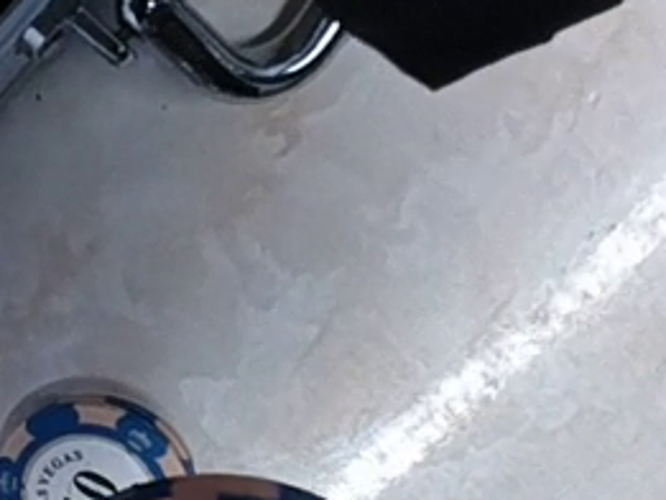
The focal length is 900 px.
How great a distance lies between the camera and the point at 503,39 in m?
0.081

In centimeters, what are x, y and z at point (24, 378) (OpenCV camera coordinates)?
(-6.1, 2.7, 17.3)

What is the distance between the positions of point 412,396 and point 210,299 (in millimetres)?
44

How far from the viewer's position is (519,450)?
0.596 ft

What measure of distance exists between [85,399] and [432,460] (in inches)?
2.77

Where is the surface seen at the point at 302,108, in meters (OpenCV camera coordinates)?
(-0.006, -0.026, 0.167)

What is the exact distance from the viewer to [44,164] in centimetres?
16.5

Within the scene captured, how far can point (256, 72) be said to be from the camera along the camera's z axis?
0.495ft

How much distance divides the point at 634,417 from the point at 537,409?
0.022 m

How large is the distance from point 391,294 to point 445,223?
17 mm

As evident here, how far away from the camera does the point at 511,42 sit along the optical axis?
0.081 m

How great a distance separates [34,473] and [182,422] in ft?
0.103

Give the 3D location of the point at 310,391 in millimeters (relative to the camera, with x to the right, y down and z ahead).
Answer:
(-4, 28, 176)

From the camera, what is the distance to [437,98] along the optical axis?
16.8 centimetres

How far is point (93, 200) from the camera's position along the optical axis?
167mm

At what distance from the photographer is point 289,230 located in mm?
171

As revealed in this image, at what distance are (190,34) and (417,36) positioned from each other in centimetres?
7.0

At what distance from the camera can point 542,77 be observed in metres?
0.169
